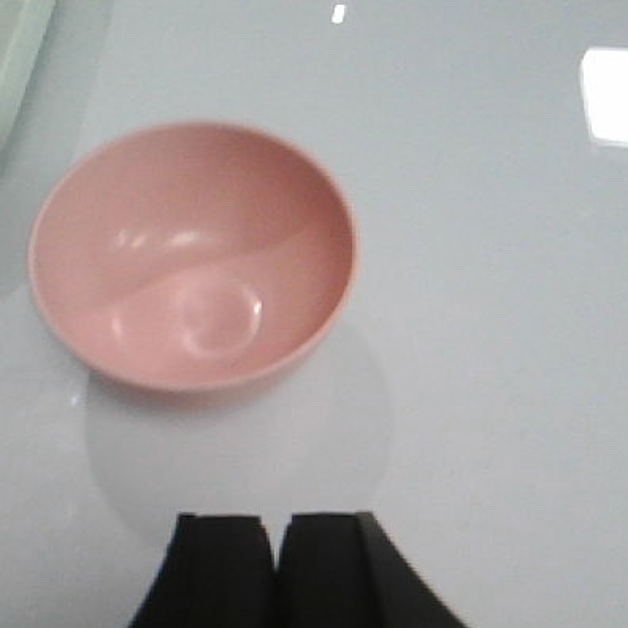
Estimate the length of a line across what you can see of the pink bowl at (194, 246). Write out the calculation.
True size ≈ 13.3 cm
Edges: (29, 257), (354, 257)
Size in the image = 354 − 29 = 325 px
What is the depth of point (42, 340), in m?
0.363
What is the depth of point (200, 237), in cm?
38.0
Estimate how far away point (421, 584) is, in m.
0.092
